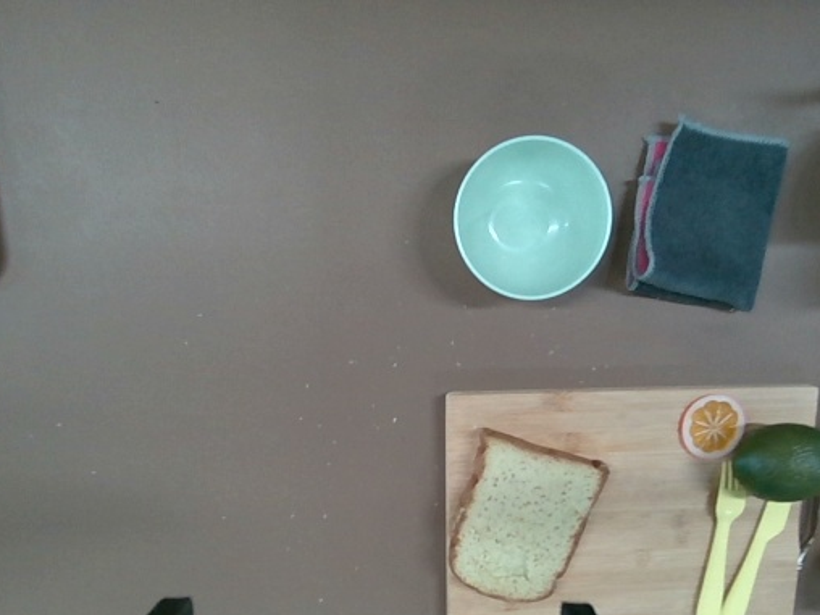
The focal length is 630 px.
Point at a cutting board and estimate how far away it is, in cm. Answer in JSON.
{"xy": [640, 557], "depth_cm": 56.9}
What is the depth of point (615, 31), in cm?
49.4
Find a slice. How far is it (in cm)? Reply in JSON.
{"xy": [528, 496], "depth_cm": 53.5}
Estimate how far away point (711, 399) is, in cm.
53.8
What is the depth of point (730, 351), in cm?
54.7
